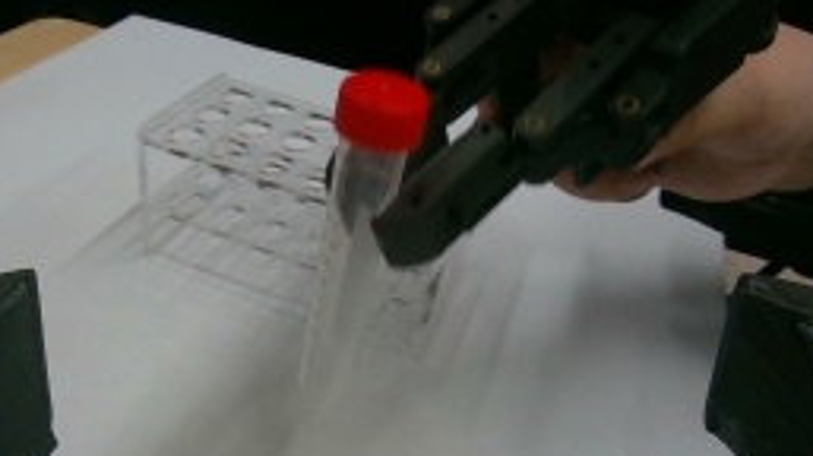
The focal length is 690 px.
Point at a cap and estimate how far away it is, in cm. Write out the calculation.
Position in the image: (381, 118)
Edges: (336, 110), (428, 110)
Size in pixels = 428 - 336 = 92 px
Actual size ≈ 2.1 cm
Depth = focal length * actual size / size in pixels = 690 * 2.1 / 92 = 15.8 cm
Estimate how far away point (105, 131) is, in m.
0.459
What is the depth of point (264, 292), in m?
0.347
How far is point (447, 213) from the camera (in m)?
0.175
